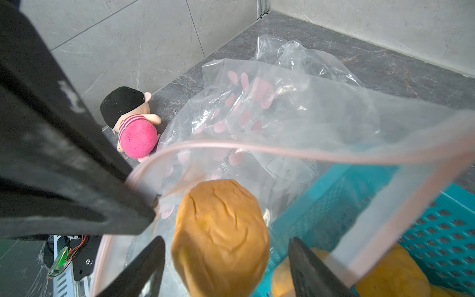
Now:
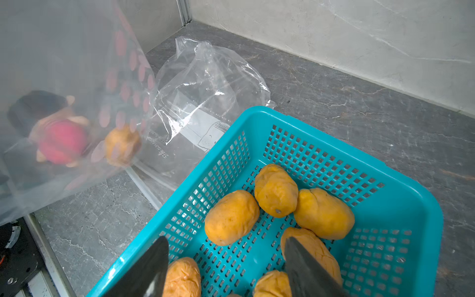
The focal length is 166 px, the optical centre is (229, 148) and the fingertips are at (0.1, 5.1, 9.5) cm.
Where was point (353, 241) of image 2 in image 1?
out of view
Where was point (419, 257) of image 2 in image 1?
out of view
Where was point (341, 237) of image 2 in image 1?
out of view
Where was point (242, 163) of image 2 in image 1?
[327, 210]
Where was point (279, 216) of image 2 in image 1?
out of view
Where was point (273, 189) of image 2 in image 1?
[392, 283]
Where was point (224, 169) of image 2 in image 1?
[307, 220]
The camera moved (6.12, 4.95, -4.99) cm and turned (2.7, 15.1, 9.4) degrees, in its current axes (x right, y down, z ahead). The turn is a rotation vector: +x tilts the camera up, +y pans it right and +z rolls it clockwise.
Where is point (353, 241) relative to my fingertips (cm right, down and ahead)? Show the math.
In image 1: out of view, so can't triangulate
Depth by eye ~ 24.8 cm
Right of the camera ~ 18.7 cm
Down from the camera ~ 12.9 cm
Offset = (right, down, depth) - fingertips = (18.7, 12.9, 24.8) - (0.1, 5.1, 9.5) = (18.6, 7.8, 15.3) cm
Between the fingers? no
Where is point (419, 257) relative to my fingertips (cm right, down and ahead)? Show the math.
In image 1: out of view, so can't triangulate
Depth by eye ~ 16.8 cm
Right of the camera ~ 19.3 cm
Down from the camera ~ 10.2 cm
Offset = (right, down, depth) - fingertips = (19.3, 10.2, 16.8) - (0.1, 5.1, 9.5) = (19.2, 5.1, 7.3) cm
Between the fingers? no
